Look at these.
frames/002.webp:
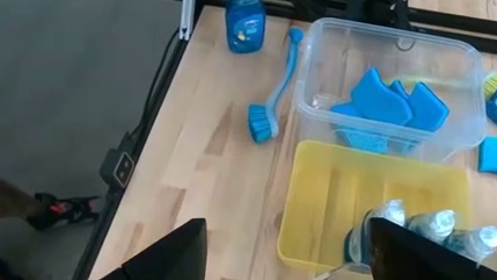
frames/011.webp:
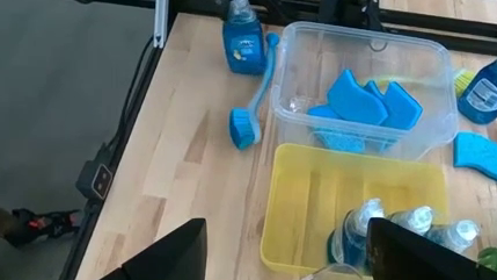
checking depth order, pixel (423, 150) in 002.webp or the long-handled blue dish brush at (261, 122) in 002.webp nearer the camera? Pixel (423, 150) in 002.webp.
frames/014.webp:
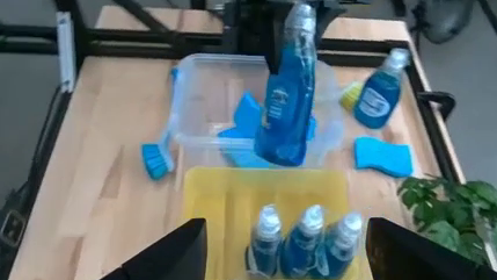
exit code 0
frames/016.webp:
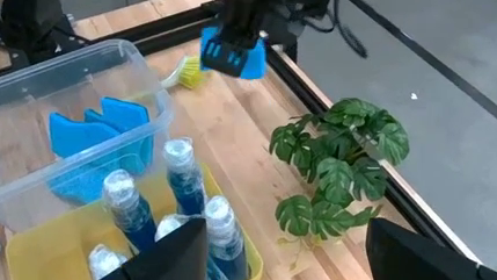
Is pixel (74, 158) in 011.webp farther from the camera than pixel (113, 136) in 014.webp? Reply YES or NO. YES.
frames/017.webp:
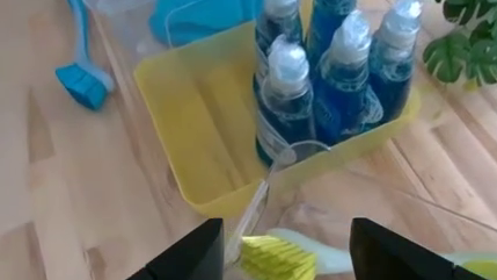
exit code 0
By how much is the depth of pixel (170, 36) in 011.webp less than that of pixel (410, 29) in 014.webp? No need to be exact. 1.6 metres.
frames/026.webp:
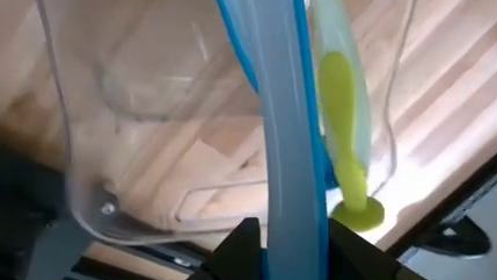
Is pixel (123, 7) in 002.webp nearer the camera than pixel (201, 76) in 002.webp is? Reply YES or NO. NO.
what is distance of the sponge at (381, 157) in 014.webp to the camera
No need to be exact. 0.7 metres.
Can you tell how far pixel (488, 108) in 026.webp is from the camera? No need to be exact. 0.4 metres.
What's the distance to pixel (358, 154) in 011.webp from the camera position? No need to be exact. 0.6 metres.
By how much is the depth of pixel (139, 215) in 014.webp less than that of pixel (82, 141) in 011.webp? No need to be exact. 1.0 metres.
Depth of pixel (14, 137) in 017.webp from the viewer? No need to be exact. 0.5 metres.
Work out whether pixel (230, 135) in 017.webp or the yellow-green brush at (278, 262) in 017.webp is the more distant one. Pixel (230, 135) in 017.webp.
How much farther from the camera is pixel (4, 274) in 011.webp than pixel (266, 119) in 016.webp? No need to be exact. 0.7 metres.
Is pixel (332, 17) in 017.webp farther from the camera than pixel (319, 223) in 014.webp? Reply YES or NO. NO.
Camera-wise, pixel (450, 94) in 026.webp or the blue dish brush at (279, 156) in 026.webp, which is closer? The blue dish brush at (279, 156) in 026.webp.
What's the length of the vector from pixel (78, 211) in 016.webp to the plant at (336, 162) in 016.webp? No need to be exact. 0.3 metres.
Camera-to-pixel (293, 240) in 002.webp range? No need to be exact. 0.6 metres.
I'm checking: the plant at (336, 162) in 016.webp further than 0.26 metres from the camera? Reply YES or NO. YES.
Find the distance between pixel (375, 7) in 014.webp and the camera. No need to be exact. 2.6 metres.
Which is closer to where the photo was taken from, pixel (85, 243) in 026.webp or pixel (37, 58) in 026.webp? Pixel (37, 58) in 026.webp.
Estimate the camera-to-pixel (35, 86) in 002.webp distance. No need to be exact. 1.8 metres.
